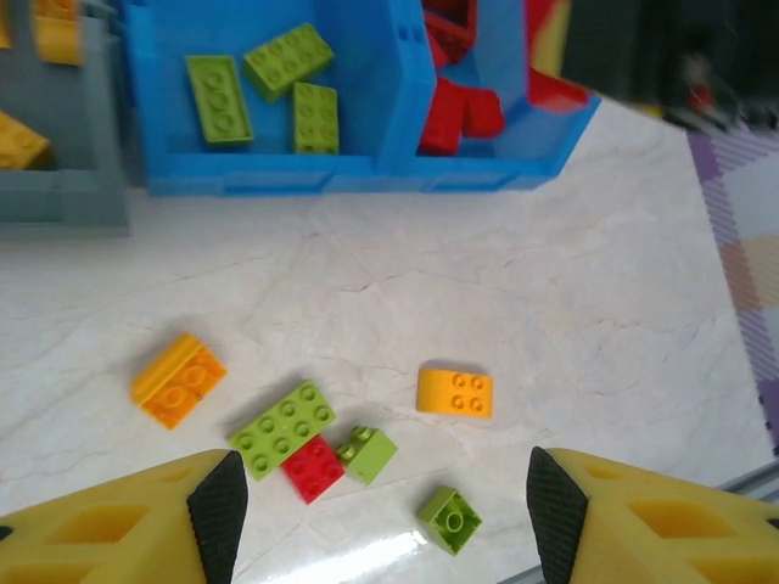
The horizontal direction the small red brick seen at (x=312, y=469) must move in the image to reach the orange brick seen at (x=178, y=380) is left.
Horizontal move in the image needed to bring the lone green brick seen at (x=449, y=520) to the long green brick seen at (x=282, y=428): left.
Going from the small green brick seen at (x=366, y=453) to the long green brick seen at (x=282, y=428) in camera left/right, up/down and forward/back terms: 5 centimeters left, 2 centimeters up and 1 centimeter back.
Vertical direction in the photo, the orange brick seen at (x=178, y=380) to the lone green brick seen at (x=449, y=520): down.
